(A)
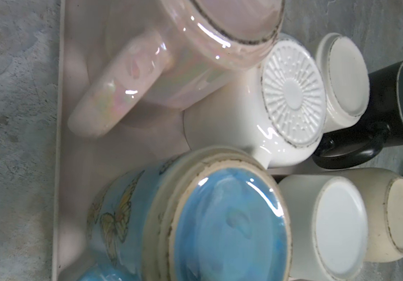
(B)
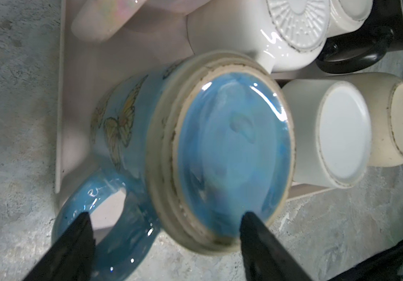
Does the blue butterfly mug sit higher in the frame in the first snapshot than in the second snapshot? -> no
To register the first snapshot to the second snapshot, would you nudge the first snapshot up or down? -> up
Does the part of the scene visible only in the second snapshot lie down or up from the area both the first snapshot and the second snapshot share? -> down
